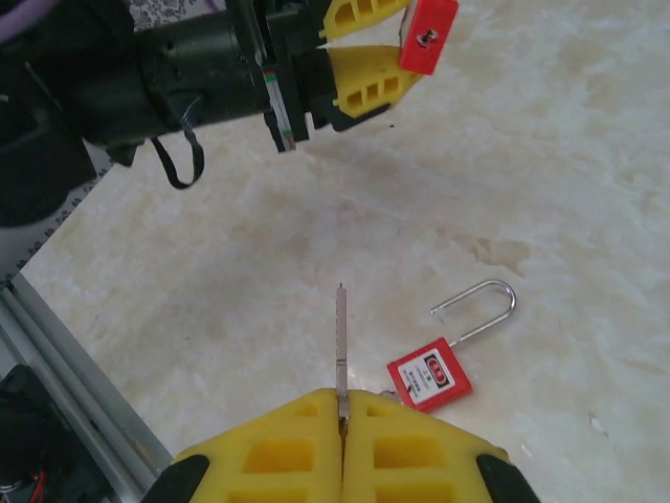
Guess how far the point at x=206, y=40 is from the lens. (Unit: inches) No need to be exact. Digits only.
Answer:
8
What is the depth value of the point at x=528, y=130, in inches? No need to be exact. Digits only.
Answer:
14
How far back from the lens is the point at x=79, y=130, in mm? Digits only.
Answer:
220
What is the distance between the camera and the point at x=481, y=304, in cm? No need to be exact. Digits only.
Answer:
30
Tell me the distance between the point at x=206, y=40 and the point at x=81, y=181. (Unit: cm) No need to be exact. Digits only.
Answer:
10
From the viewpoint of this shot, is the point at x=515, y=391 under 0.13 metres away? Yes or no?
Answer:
no
